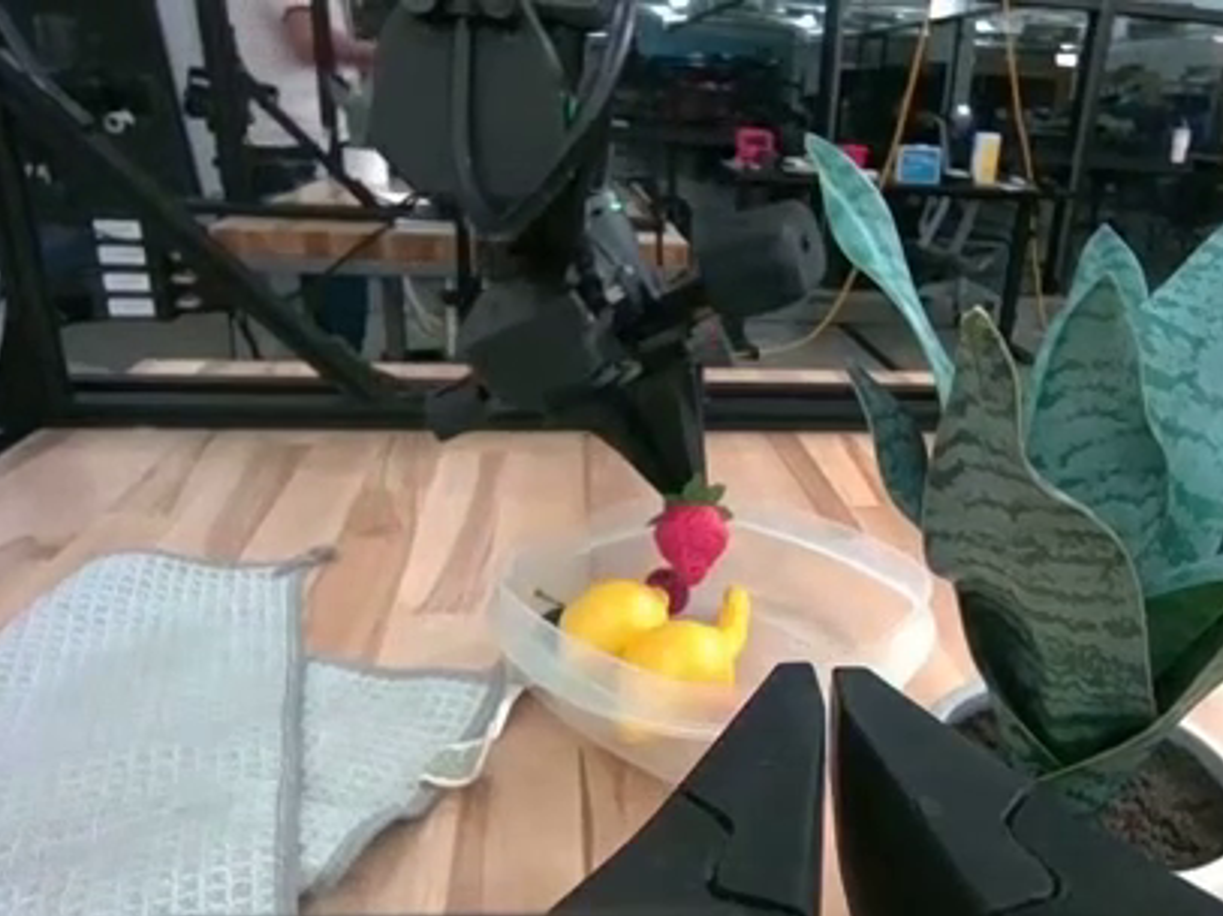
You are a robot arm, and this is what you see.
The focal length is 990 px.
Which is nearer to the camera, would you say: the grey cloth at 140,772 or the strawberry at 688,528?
the grey cloth
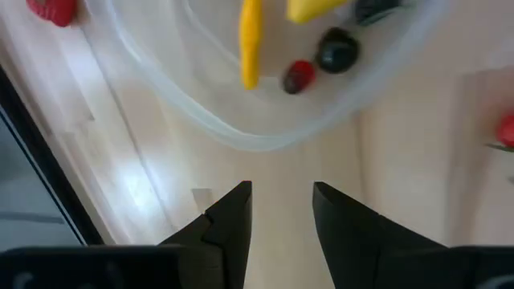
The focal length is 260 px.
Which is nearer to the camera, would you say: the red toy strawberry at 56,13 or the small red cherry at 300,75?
the small red cherry
